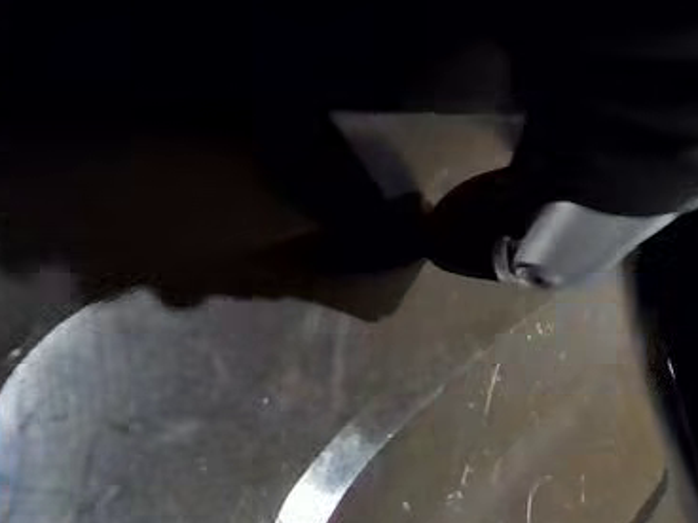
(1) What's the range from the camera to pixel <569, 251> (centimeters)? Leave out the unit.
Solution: 9.8
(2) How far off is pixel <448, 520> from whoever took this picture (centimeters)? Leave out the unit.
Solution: 14.5
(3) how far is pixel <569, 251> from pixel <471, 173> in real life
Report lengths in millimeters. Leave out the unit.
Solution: 45
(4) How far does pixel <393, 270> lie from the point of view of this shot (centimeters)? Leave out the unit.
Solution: 13.6
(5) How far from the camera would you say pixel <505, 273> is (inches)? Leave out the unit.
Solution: 4.6
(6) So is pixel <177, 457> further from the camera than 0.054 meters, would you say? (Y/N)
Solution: Y
